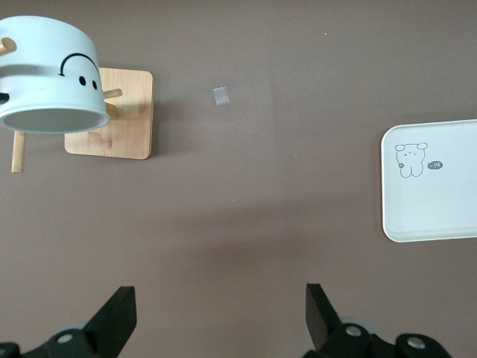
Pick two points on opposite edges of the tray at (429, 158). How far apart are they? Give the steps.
Actual size ≈ 21.9 cm
Opposite edges: (428, 123), (430, 239)
Apparent size = √((430 - 428)² + (239 - 123)²) = 116 px
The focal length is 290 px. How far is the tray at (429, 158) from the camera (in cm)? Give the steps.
Distance from the camera = focal length × actual size / apparent size = 290 × 21.9 / 116 = 54.8 cm
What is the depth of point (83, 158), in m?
0.546
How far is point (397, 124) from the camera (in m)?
0.528
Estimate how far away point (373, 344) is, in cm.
9.9
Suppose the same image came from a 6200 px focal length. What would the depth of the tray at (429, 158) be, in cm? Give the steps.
Distance from the camera = focal length × actual size / apparent size = 6200 × 21.9 / 116 = 1170.5 cm
